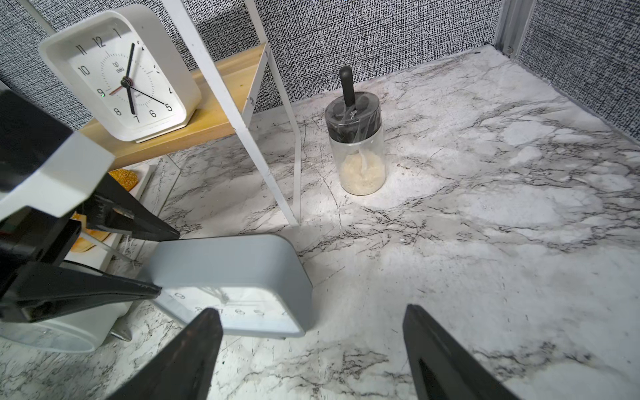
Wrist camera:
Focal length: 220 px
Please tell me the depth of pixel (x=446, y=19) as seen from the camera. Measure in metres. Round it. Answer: 0.47 m.
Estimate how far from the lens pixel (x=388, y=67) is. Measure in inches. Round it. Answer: The camera is 21 in from pixel (x=388, y=67).
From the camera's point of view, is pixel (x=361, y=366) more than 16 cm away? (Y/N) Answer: Y
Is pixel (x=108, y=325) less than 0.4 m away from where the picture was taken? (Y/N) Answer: Y
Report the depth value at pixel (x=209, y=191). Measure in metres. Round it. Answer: I'd estimate 0.43 m.
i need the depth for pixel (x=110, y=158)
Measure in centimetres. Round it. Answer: It's roughly 12 cm from the lens.
